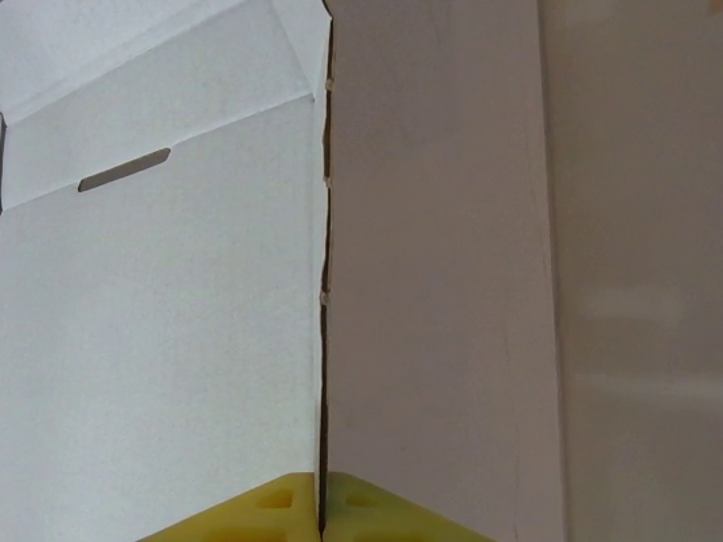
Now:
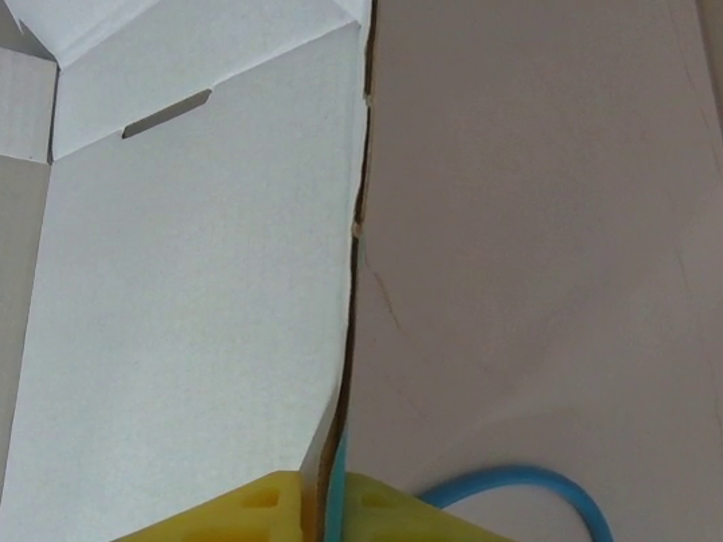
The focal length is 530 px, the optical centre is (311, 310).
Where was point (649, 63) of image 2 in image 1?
[505, 177]
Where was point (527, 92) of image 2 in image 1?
[408, 176]
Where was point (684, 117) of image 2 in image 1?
[525, 226]
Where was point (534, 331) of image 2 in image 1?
[381, 373]
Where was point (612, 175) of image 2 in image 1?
[464, 258]
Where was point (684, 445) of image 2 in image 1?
[488, 491]
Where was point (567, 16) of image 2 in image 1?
[449, 125]
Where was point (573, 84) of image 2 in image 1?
[445, 178]
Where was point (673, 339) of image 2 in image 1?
[492, 401]
